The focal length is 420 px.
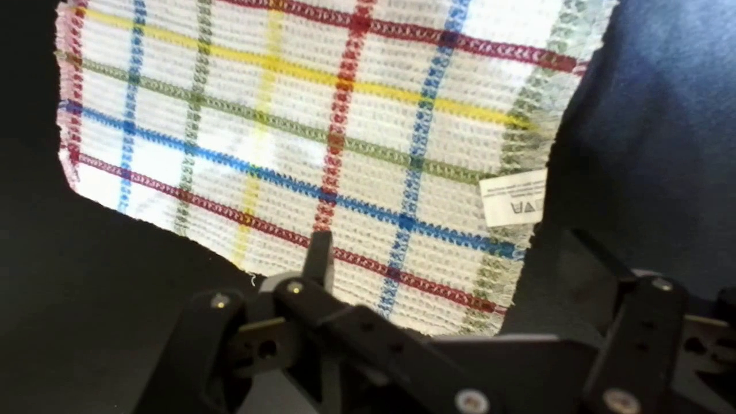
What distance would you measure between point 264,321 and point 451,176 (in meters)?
0.119

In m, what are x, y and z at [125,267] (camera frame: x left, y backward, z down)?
(0.164, -0.281, 0.039)

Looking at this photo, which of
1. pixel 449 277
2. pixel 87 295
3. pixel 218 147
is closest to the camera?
pixel 449 277

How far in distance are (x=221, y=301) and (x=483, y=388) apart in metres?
0.067

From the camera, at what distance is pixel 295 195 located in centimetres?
22.7

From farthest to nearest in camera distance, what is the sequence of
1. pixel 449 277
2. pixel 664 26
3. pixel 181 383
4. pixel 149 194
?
1. pixel 149 194
2. pixel 449 277
3. pixel 664 26
4. pixel 181 383

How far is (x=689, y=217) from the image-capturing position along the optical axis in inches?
6.89

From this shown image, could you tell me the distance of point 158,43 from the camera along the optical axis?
0.760 feet

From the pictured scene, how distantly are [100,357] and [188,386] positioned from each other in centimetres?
29.4

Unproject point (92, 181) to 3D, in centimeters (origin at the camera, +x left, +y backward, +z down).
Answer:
(17.6, -26.6, -1.7)

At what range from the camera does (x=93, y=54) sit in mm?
245

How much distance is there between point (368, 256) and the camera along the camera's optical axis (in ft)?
0.726

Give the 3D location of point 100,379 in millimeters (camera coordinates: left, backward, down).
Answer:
(203, -316, 128)

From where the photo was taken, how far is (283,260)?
23.7 cm

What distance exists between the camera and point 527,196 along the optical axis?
0.612ft

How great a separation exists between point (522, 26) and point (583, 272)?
10.4cm

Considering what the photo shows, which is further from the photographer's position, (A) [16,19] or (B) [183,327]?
(A) [16,19]

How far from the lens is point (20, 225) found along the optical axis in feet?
0.998

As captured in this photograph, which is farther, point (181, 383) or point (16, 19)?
point (16, 19)

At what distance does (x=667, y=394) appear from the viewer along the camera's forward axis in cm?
7.1

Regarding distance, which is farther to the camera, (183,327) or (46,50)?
(46,50)

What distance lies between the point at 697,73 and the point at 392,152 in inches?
4.93

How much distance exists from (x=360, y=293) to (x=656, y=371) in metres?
0.163
